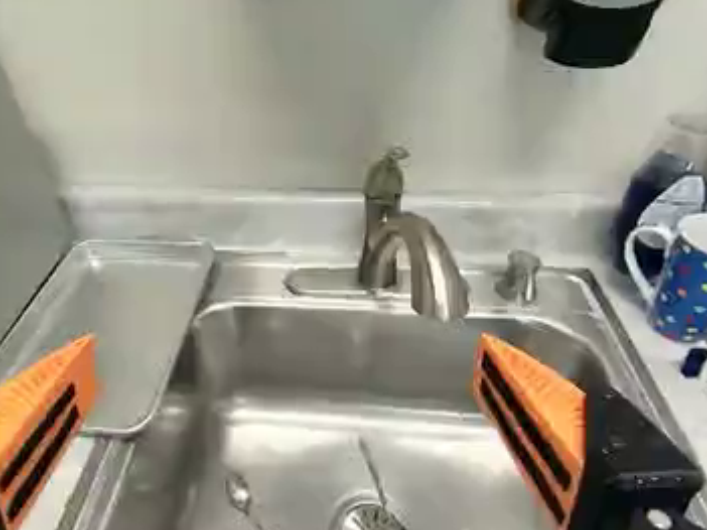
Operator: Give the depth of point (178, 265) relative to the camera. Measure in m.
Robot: 0.716 m.
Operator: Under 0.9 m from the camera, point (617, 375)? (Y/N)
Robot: Y.
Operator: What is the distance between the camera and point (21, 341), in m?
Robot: 0.573 m.
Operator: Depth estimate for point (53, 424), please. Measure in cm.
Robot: 13.9 cm.
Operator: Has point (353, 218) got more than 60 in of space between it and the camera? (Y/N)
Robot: N.
